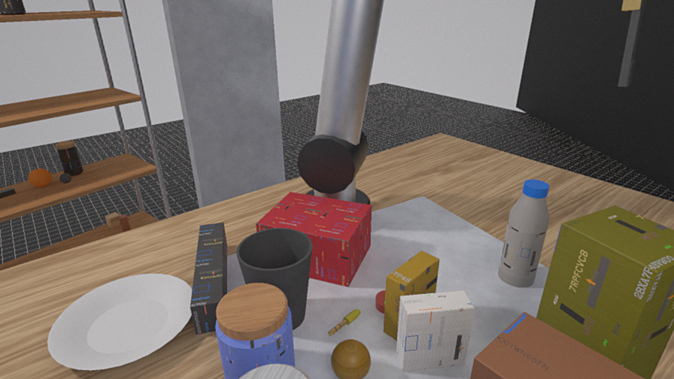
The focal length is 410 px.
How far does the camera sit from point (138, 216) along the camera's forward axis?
2017 mm

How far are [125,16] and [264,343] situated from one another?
153.6 centimetres

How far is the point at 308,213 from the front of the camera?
0.605 m

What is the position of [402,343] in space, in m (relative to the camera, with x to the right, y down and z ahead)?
(0.070, 0.164, 0.433)

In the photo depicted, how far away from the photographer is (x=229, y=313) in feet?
1.275

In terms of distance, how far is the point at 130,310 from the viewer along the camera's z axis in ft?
1.732

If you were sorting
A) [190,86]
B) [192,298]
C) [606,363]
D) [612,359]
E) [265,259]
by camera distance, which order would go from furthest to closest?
[190,86], [265,259], [192,298], [612,359], [606,363]

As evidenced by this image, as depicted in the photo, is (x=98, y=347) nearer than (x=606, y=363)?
No

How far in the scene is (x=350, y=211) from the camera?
61.0 cm

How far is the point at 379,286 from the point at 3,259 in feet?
8.413

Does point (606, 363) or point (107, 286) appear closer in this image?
point (606, 363)

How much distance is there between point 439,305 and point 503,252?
0.204 meters

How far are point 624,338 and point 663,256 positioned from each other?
0.068m

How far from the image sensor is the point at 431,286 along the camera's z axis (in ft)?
1.617

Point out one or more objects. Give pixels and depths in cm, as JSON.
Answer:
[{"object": "cup", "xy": [277, 256], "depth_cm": 52.5}, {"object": "plug", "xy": [345, 321], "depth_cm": 50.1}, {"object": "box", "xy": [433, 330], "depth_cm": 42.1}, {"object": "ball", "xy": [350, 359], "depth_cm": 41.2}]

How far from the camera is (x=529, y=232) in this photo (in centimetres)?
52.9

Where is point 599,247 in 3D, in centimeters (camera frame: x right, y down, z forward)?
(20.1, 4.4, 31.0)

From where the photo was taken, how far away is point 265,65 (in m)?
2.376
